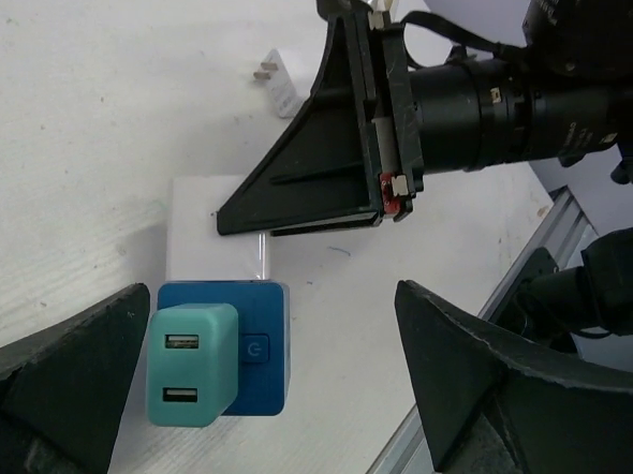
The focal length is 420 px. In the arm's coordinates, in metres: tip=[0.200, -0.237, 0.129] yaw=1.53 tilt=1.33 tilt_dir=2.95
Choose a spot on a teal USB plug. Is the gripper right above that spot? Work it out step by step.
Teal USB plug: at (193, 353)
Spot straight below the gripper: (233, 309)
Offset right in the image ≈ -0.019 m
Offset up in the image ≈ -0.021 m
Image right, in the arm's axes = (cos(yaw), sin(yaw)) = (cos(1.53), sin(1.53)) = (0.041, 0.999)
Image up, in the arm's axes = (-sin(yaw), cos(yaw)) = (-0.999, 0.041)
Move = offset right × image right + offset up × image up = -0.019 × (0.041, 0.999) + (-0.021) × (-0.999, 0.041) = (0.020, -0.020) m
New position = tip + move = (0.200, -0.237) + (0.020, -0.020) = (0.220, -0.257) m
Distance to move = √(0.020² + (-0.020)²) = 0.028 m
Lined up (within 0.02 m)? 0.028 ≥ 0.02, so no
